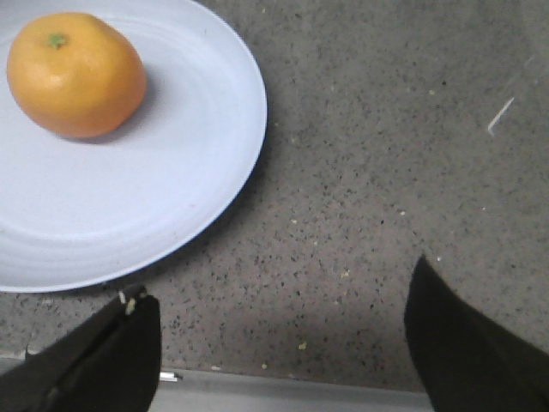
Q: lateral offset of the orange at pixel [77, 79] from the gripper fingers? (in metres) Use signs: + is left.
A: +0.107
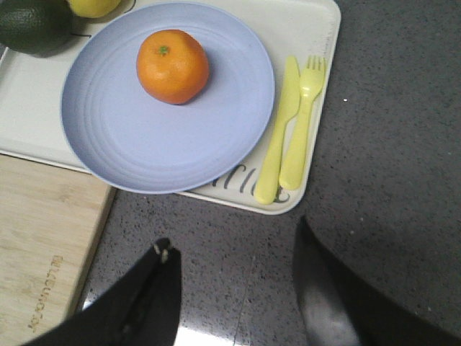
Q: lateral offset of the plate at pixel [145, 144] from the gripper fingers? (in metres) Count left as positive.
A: +0.094
